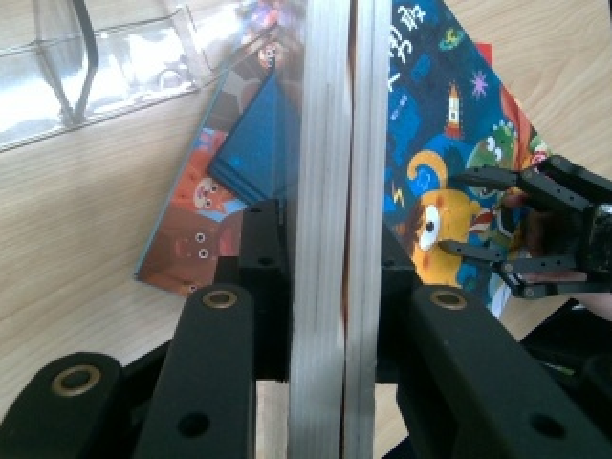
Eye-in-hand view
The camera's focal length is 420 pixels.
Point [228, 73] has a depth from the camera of 24.5cm.
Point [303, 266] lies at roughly 7.2cm from the camera.
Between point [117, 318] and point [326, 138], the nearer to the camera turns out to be point [326, 138].
